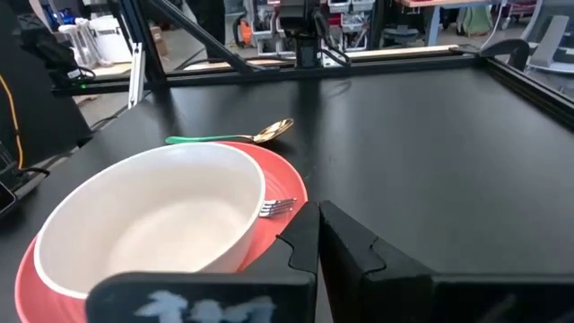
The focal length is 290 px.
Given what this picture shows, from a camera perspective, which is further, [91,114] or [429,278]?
[91,114]

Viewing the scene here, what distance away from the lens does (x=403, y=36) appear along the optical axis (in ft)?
9.291

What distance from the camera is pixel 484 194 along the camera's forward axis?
302mm

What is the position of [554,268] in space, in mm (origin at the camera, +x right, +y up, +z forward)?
(211, -83, 228)

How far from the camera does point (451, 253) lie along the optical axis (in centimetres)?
24.8

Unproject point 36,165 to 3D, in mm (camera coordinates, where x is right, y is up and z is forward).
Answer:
(-1738, -17, 1992)

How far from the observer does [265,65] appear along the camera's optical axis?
68.6cm

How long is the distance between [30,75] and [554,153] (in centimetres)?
254.3

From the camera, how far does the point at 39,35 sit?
2.019 feet

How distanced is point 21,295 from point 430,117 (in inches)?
19.90

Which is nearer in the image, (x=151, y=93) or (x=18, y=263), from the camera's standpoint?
(x=18, y=263)

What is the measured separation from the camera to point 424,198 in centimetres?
30.6

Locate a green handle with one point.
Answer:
(234, 136)

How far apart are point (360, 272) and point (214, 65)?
74.8 centimetres

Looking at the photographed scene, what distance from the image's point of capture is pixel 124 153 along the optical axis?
0.438m

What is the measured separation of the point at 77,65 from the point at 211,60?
12.43 inches

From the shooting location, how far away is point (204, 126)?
493 mm

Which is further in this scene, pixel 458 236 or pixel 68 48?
pixel 68 48
